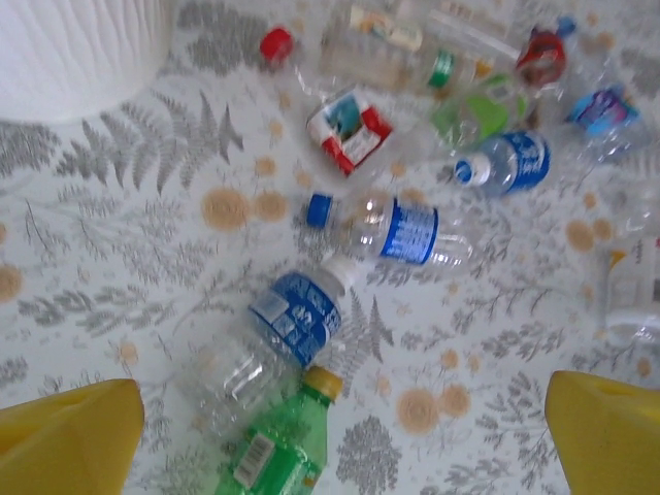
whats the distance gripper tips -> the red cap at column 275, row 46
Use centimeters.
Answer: 35.5 cm
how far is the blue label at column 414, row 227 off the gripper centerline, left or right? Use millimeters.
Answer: Right 66 mm
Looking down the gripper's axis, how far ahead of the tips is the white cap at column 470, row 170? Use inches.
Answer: 12.8 in
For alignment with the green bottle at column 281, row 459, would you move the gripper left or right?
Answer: Left
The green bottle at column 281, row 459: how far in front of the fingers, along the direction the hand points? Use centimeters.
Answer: 10.7 cm
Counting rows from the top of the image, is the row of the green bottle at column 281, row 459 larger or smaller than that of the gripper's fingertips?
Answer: Larger
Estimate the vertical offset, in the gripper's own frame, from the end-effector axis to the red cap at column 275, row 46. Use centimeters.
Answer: Up 7.8 cm
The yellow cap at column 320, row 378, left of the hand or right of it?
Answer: Left
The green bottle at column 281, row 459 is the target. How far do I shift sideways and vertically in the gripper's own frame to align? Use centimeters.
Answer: Left 3.7 cm and down 17.0 cm
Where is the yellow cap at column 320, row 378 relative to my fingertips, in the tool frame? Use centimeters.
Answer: Left 1.2 cm, down 14.9 cm and forward 16.0 cm
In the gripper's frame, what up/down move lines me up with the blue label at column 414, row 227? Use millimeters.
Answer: Down 61 mm
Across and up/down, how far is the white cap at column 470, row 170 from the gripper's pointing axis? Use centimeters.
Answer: Right 13.4 cm and down 3.3 cm
